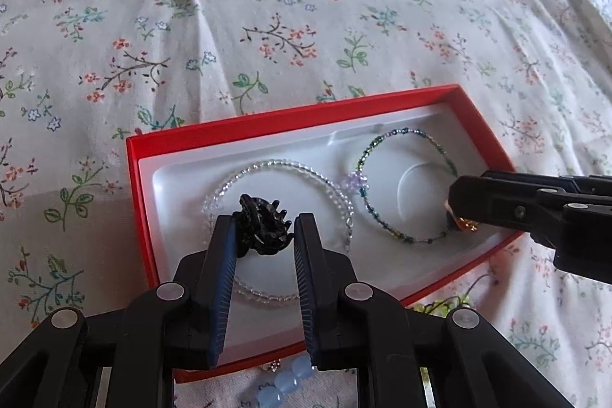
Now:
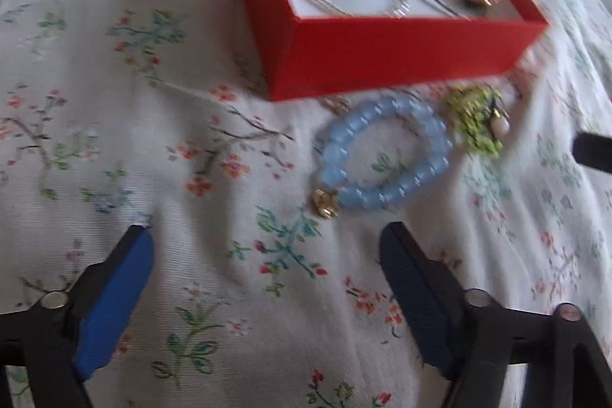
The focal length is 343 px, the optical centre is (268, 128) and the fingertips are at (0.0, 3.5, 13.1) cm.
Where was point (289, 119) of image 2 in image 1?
[209, 393]
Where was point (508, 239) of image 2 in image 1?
out of view
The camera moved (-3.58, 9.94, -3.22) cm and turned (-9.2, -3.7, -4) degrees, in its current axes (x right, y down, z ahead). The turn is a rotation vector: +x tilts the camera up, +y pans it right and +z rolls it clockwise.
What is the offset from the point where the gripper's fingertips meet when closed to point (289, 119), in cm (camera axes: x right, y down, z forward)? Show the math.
In image 1: (209, 393)
Lens distortion: too large to triangulate
Depth by eye ≈ 16.6 cm
Right of the camera = (x − centre x) × depth ÷ focal length = (289 − 268) × 16.6 ÷ 343 = 1.0 cm
Down from the camera = (y − centre y) × depth ÷ focal length = (119 − 128) × 16.6 ÷ 343 = -0.4 cm
From the fingertips = (right, down, depth) − fingertips = (1.0, -0.4, 16.6) − (0.0, 3.5, 13.1) = (1.0, -3.9, 3.5) cm
Would closing now pinch that exact spot? no
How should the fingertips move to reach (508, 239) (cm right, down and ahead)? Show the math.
In image 1: out of view, so can't triangulate
Depth by eye ≈ 15.0 cm
Right of the camera ≈ 13.4 cm
Down from the camera ≈ 6.2 cm
From the fingertips = (right, down, depth) − fingertips = (13.4, 6.2, 15.0) − (0.0, 3.5, 13.1) = (13.4, 2.7, 1.9) cm
Would closing now pinch that exact spot? no
